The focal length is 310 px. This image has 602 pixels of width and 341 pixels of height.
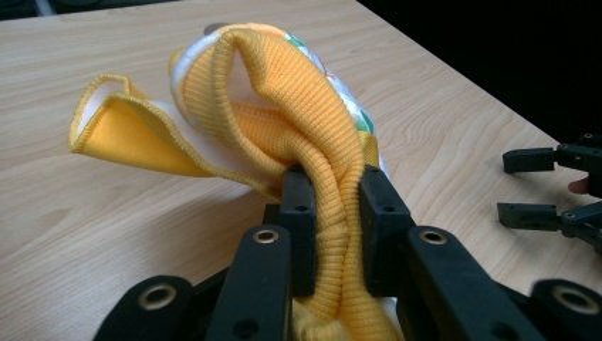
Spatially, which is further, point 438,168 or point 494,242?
point 438,168

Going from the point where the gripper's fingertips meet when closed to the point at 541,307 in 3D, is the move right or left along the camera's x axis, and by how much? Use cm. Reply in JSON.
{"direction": "right", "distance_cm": 3.3}

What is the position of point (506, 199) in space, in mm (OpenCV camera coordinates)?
(193, 27, 289)

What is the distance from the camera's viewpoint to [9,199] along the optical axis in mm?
195

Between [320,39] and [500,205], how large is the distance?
0.921 feet

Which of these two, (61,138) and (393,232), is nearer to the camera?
(393,232)

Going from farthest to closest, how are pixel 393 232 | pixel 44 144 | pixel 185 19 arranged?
pixel 185 19 > pixel 44 144 > pixel 393 232

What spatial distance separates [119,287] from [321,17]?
0.403m

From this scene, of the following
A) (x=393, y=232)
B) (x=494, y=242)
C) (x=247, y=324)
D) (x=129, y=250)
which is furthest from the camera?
(x=494, y=242)

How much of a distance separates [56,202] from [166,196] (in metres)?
0.067

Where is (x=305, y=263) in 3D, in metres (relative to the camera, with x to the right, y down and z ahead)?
(0.001, 0.024, 0.079)

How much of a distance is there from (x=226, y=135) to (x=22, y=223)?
17.8 cm

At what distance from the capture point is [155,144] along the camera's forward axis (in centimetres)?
11.4

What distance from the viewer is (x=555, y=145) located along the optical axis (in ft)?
1.186

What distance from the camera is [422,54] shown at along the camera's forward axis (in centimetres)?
43.0

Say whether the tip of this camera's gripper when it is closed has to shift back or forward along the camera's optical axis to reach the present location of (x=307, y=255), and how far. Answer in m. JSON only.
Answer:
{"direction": "back", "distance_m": 0.035}

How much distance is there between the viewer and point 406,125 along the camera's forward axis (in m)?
0.324

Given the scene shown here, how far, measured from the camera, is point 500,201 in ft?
0.936

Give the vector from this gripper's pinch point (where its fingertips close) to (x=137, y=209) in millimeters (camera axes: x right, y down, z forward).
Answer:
(-121, 19, 94)

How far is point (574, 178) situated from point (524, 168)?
83 millimetres

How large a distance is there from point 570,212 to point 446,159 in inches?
4.08

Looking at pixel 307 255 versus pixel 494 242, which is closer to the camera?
pixel 307 255

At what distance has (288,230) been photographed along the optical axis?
77 millimetres

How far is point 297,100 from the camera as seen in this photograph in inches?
3.62

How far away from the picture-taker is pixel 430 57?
430 millimetres

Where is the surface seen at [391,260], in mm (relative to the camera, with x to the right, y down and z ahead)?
(23, 23, 79)

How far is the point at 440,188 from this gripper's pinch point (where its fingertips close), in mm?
203
